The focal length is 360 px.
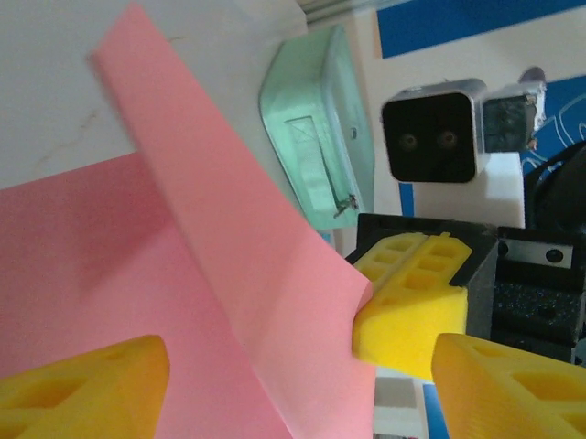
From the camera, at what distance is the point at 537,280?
0.153 m

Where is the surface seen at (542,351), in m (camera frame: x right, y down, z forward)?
(0.099, 0.053, 0.142)

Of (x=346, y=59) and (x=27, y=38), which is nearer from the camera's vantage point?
(x=27, y=38)

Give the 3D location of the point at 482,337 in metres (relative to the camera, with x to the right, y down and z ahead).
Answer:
(0.069, 0.044, 0.131)

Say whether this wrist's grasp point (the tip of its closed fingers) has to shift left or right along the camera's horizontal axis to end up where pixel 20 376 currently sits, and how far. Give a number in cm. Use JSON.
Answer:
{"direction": "left", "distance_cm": 5.5}

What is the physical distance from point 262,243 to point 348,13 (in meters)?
0.744

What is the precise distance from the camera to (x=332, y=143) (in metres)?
0.438

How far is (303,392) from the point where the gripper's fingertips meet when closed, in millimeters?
13

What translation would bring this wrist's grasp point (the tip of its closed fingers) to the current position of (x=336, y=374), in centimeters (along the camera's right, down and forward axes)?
(1.1, 1.1, 1.2)

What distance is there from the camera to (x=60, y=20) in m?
0.202

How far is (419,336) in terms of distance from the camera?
0.363 feet

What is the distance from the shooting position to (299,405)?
0.316 ft

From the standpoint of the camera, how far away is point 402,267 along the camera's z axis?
0.427 feet

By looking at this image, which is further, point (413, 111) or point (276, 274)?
point (413, 111)

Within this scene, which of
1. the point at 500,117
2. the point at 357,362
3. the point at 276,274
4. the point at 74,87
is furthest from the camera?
the point at 74,87

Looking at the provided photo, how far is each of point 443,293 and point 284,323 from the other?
2.11 inches

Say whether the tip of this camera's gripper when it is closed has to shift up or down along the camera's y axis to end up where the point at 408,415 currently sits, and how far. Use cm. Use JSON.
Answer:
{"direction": "down", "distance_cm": 36.9}

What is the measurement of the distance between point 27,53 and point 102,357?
0.181 meters

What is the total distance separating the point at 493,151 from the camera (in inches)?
6.08

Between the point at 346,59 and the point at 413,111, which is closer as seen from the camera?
the point at 413,111

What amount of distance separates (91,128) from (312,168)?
0.952 feet

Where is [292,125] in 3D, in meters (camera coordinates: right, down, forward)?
(-0.001, -0.113, 0.438)

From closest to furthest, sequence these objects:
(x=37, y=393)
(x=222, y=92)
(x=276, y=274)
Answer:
(x=37, y=393)
(x=276, y=274)
(x=222, y=92)

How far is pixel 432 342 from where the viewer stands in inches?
4.37

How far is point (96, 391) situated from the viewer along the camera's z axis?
64 mm

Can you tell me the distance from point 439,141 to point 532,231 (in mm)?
56
